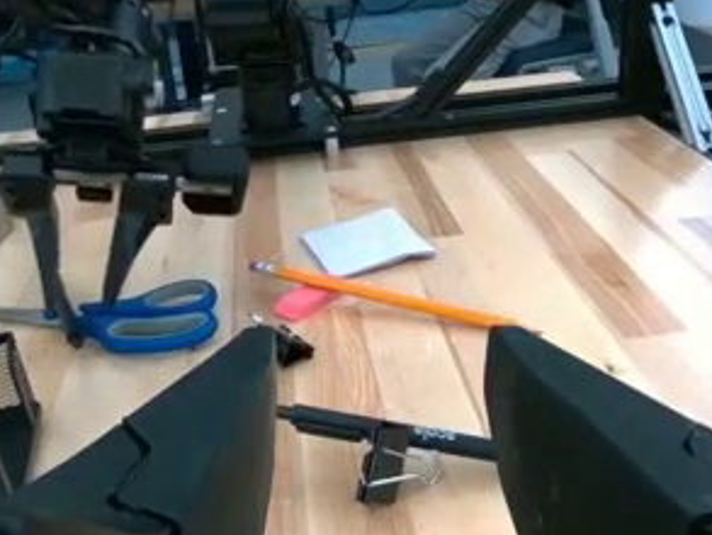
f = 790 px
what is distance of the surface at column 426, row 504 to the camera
34.5 centimetres
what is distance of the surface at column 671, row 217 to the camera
57.7 centimetres
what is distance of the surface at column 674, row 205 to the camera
59.3 centimetres
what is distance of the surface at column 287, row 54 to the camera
71.3 centimetres
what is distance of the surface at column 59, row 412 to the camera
41.7 centimetres
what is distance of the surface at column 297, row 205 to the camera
64.0 centimetres
